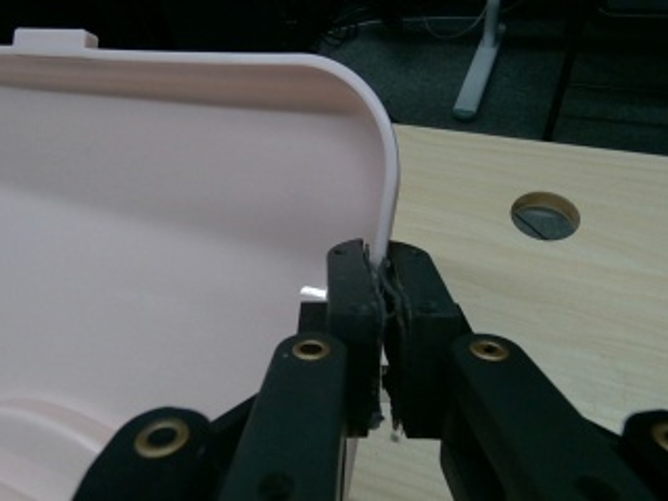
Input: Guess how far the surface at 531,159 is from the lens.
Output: About 15.1 inches.
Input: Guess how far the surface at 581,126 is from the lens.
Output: About 50.6 inches.
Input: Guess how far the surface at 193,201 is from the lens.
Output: About 7.0 inches.
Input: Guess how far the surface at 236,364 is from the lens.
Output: About 7.0 inches.
